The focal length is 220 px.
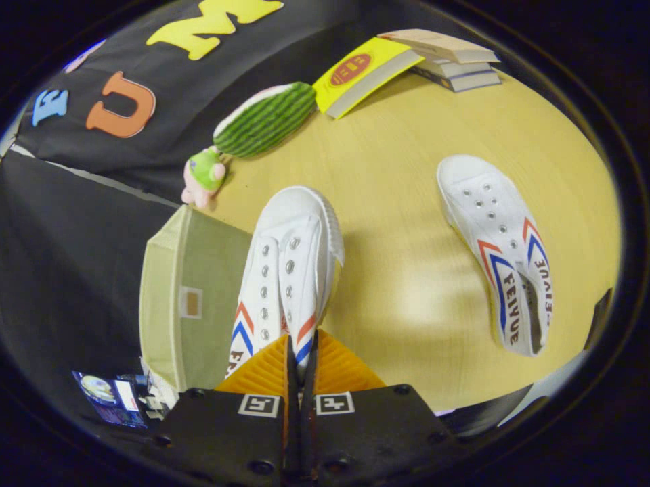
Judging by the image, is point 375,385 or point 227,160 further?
point 227,160

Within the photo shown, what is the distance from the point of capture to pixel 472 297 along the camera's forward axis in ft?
0.645

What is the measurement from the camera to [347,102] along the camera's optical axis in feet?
1.139

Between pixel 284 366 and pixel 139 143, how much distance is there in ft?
3.084

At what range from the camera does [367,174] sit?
1.053 feet

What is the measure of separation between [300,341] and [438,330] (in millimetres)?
178

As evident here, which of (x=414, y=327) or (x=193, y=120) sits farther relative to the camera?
(x=193, y=120)

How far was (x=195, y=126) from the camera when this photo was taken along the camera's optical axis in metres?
0.552

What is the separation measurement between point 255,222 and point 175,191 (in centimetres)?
71.2

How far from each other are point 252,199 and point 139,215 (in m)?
0.724

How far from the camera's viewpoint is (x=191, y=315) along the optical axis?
0.211 meters

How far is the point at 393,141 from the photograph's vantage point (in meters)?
0.310

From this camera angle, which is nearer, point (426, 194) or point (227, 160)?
point (426, 194)

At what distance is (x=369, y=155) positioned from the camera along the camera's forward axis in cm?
32.8

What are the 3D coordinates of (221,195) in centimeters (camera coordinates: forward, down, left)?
(56.1, -16.2, 29.1)

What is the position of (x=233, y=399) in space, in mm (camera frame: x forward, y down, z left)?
(56, 69, 32)

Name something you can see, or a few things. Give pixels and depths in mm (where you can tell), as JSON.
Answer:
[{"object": "white canvas shoe", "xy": [290, 270]}, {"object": "watermelon-striped plush", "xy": [265, 118], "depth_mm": 382}, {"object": "olive fabric storage box", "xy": [182, 297], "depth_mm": 207}, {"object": "wooden table", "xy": [412, 203], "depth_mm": 270}, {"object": "yellow book", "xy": [361, 73]}]

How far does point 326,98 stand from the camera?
362mm
